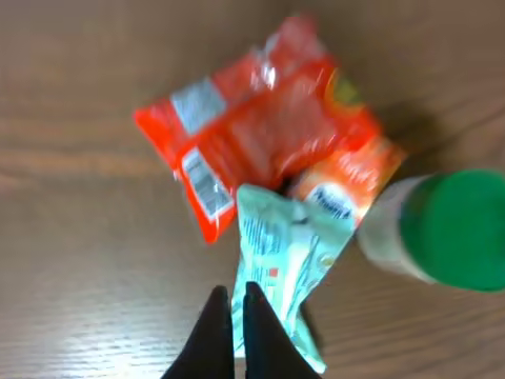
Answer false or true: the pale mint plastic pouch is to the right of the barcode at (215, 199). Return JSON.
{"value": "true"}
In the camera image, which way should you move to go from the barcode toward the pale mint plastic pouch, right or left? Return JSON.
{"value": "right"}
